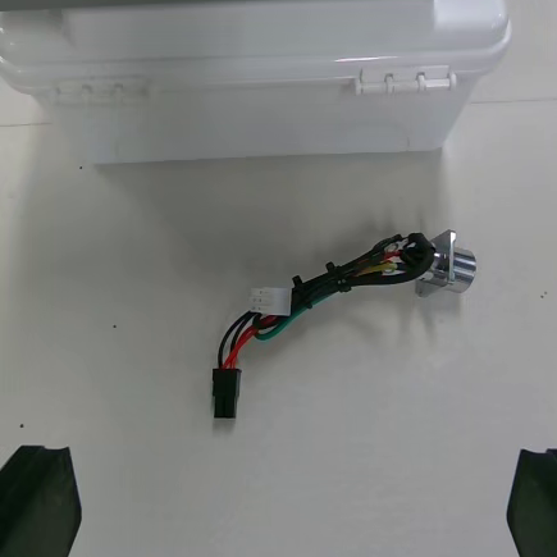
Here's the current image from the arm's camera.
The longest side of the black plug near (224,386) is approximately 25mm.
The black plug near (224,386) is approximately 13mm in width.
